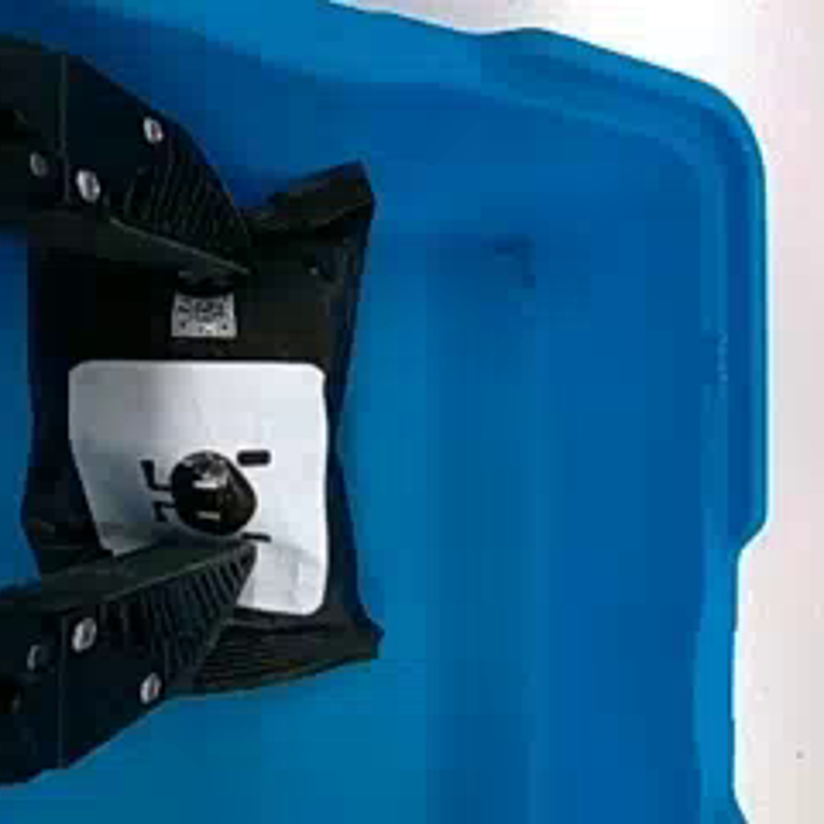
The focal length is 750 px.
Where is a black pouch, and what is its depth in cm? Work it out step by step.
Pixel: (187, 372)
Edges: (34, 431), (336, 426)
Span in pixels = √((336 − 34)² + (431 − 426)²) = 302 px
Actual span ≈ 7.1 cm
Distance from the camera = focal length × actual span / span in pixels = 750 × 7.1 / 302 = 17.6 cm
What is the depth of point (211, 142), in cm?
17.3
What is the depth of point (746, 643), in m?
0.30
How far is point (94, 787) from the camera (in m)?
0.19
